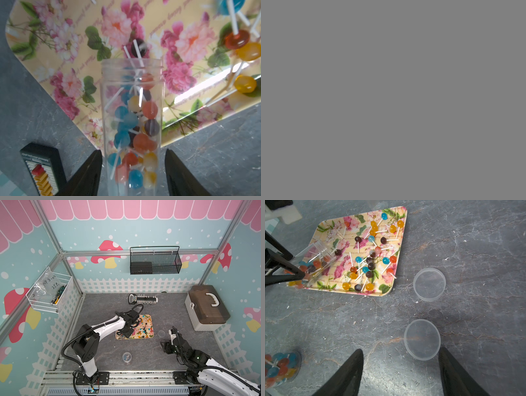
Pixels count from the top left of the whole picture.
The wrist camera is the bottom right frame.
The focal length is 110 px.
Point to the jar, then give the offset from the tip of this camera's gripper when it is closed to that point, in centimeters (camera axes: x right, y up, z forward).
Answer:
[313,261], offset (-20.7, 13.2, 17.9)

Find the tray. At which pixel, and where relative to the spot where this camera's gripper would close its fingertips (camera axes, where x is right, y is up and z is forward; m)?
(325, 225), offset (-0.230, 0.266, 0.259)

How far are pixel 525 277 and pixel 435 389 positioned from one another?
0.200 metres

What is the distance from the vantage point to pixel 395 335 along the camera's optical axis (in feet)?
0.632

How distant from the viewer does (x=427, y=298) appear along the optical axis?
18.9 cm

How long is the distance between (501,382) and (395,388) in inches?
5.50

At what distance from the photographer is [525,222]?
0.570ft

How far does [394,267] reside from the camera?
22.6cm

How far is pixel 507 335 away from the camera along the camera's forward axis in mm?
143

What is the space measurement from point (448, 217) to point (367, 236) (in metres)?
0.193

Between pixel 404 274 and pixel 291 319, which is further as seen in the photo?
pixel 291 319

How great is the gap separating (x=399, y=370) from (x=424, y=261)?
186 mm

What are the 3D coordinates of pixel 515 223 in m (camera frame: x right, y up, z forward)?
(0.208, 0.120, 0.178)

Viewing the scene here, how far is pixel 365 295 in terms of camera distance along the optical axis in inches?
9.36

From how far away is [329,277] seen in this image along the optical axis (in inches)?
11.16

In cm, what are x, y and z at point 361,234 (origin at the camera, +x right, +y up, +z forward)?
(-9.0, 15.9, 29.2)

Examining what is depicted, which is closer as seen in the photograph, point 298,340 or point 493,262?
point 493,262

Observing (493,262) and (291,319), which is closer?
(493,262)

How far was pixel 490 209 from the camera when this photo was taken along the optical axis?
20.0 cm
